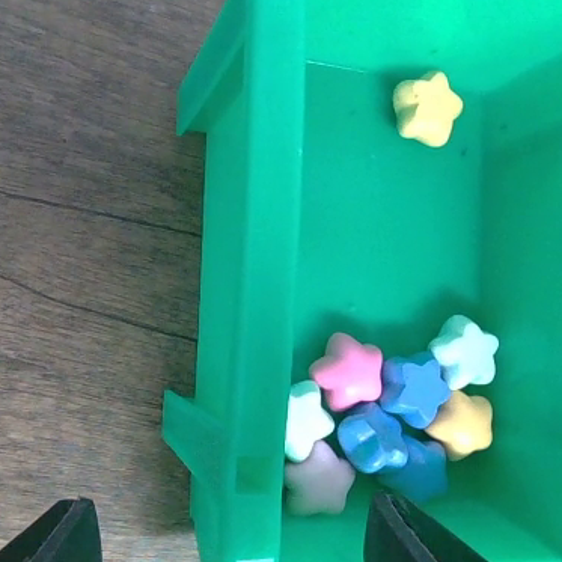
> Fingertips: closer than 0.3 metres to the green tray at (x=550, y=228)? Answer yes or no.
Yes
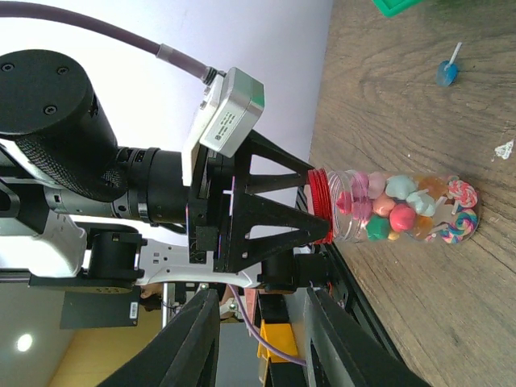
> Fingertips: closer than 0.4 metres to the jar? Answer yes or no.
Yes
